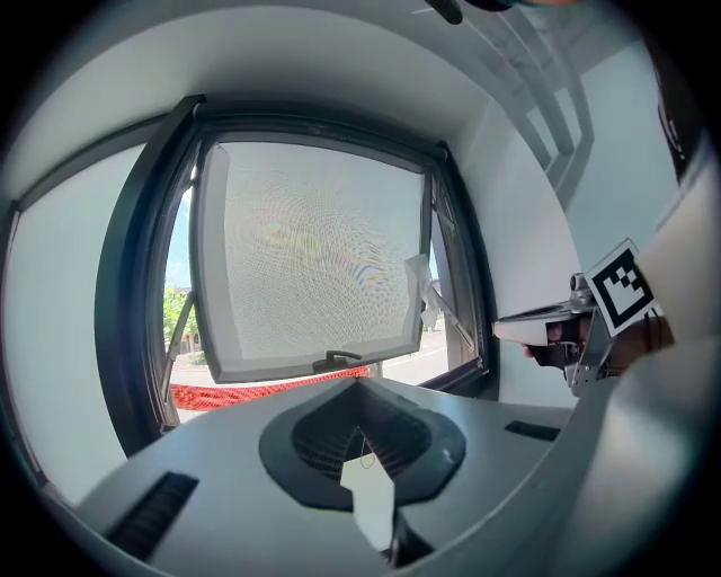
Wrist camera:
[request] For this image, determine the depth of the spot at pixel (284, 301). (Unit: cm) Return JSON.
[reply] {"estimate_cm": 50.4}
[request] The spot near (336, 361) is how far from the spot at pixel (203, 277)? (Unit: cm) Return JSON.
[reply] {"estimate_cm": 50.3}
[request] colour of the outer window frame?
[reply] dark grey, nearly black
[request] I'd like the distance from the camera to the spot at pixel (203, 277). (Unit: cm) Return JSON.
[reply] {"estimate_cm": 38.7}
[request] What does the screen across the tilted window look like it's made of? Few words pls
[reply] fine woven mesh
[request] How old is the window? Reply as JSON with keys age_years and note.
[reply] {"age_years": null, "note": "can't tell the window's age from a photo"}
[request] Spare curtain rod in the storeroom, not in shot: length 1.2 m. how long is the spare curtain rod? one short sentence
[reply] The spare curtain rod is 1.2 m long.
